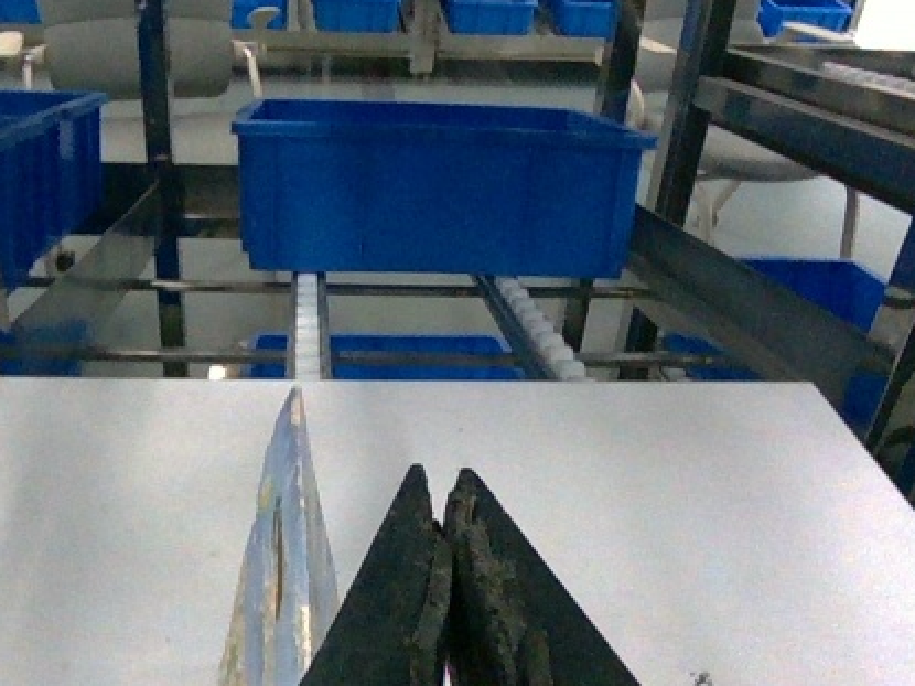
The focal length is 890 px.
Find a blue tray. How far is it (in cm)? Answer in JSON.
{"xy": [351, 184], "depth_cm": 96.1}
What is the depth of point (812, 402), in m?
0.594
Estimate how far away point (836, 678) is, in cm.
40.1
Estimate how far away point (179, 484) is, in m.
0.495
